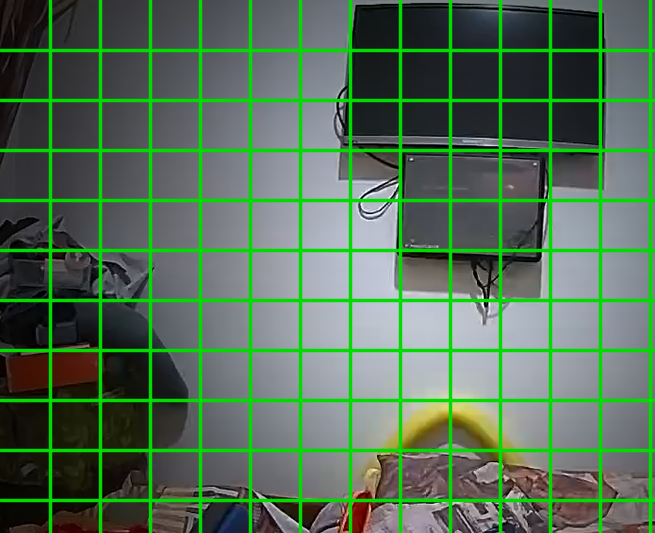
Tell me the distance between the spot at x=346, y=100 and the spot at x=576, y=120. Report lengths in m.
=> 0.64
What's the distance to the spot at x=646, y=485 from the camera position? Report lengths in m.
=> 0.83
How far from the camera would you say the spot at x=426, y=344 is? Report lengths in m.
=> 1.63
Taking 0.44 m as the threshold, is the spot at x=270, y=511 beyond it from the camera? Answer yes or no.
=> yes
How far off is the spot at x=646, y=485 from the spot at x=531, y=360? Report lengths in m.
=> 0.73
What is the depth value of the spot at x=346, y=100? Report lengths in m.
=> 1.61
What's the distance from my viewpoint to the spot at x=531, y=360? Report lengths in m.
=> 1.55
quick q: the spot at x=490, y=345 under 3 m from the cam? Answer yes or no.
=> yes
